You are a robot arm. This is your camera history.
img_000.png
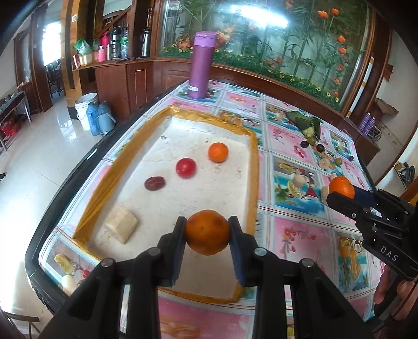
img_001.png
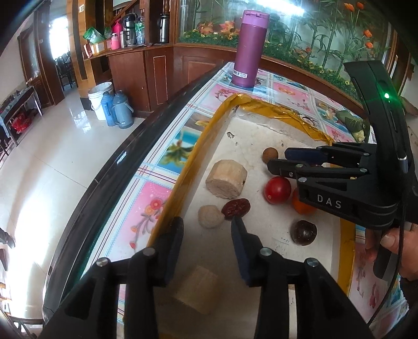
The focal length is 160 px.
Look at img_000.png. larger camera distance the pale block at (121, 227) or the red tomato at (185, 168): red tomato
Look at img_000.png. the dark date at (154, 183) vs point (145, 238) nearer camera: point (145, 238)
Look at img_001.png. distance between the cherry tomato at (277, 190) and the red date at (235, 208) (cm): 4.9
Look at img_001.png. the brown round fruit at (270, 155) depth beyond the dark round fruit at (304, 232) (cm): 5.9
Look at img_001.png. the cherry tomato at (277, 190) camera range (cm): 15.3
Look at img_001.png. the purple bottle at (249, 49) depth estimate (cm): 27.4
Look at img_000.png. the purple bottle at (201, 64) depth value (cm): 37.4
